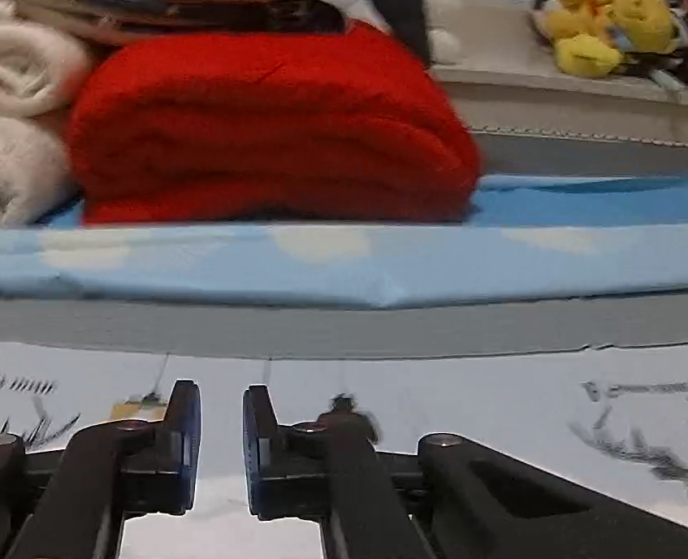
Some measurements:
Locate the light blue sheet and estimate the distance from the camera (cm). (309, 264), 70.8cm
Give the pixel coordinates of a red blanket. (270, 125)
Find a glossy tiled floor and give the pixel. The camera can't see the glossy tiled floor from here.
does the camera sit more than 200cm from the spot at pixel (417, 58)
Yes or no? No
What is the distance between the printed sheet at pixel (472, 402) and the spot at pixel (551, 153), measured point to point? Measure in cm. 81.2cm
